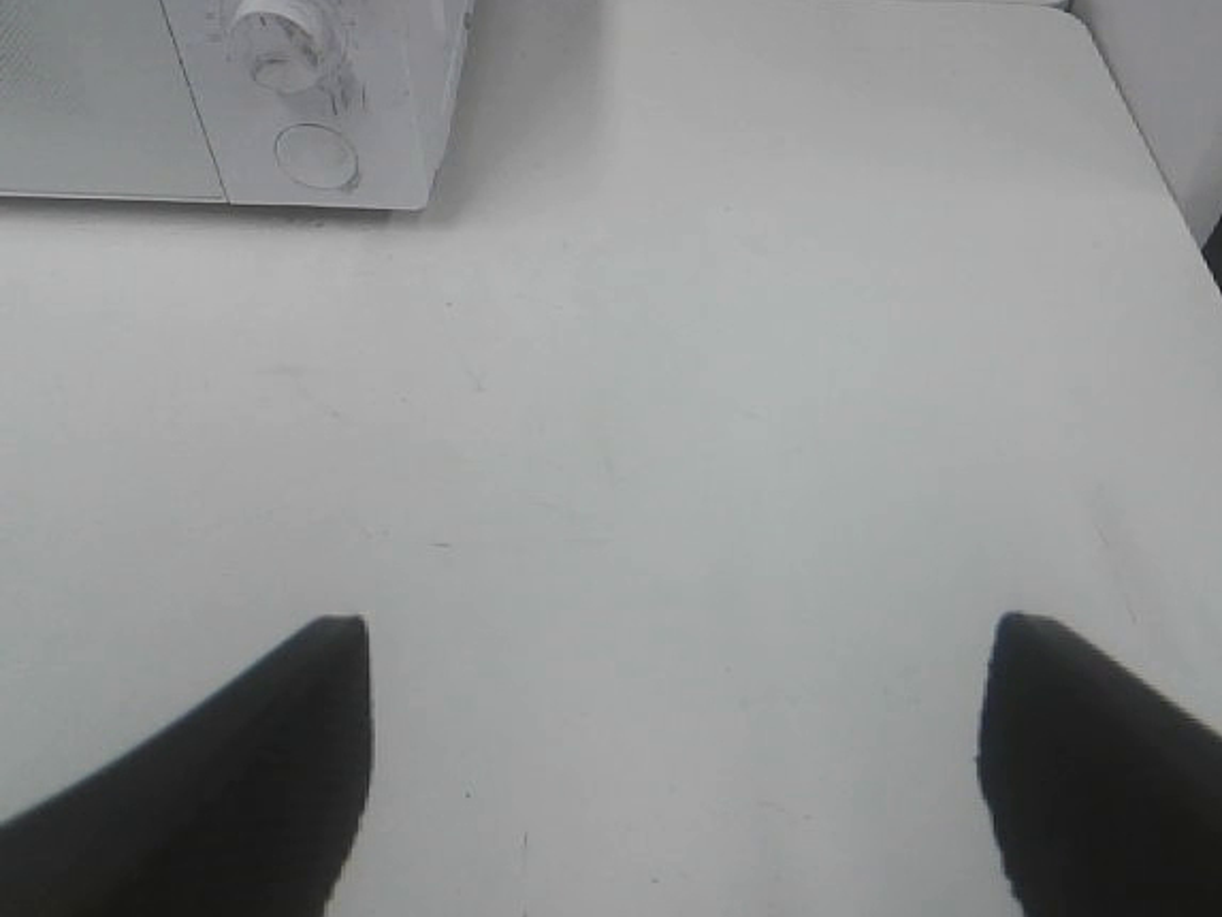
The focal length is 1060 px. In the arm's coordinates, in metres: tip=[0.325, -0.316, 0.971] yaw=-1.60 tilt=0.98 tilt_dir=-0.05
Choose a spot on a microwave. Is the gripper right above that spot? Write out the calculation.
Microwave: at (235, 71)
Going straight down, the gripper lands: below the picture
Error right in the picture ~ -0.174 m
Error up in the picture ~ 0.333 m
Picture right, in the arm's axes = (cos(yaw), sin(yaw)) = (cos(-1.60), sin(-1.60)) = (-0.029, -1.000)
Picture up, in the arm's axes = (-sin(yaw), cos(yaw)) = (1.000, -0.029)
Move = error right * picture right + error up * picture up = -0.174 * (-0.029, -1.000) + 0.333 * (1.000, -0.029) = (0.338, 0.164) m
Target = tip + move = (0.325, -0.316) + (0.338, 0.164) = (0.663, -0.152) m
Length of the move = sqrt(0.338**2 + 0.164**2) = 0.376 m
Lined up (within 0.02 m)? 0.376 >= 0.02, so no
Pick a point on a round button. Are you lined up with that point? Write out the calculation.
Round button: at (314, 152)
Going straight down, the gripper lands: below the picture
Error right in the picture ~ -0.150 m
Error up in the picture ~ 0.330 m
Picture right, in the arm's axes = (cos(yaw), sin(yaw)) = (cos(-1.60), sin(-1.60)) = (-0.029, -1.000)
Picture up, in the arm's axes = (-sin(yaw), cos(yaw)) = (1.000, -0.029)
Move = error right * picture right + error up * picture up = -0.150 * (-0.029, -1.000) + 0.330 * (1.000, -0.029) = (0.334, 0.140) m
Target = tip + move = (0.325, -0.316) + (0.334, 0.140) = (0.659, -0.176) m
Length of the move = sqrt(0.334**2 + 0.140**2) = 0.362 m
Lined up (within 0.02 m)? 0.362 >= 0.02, so no
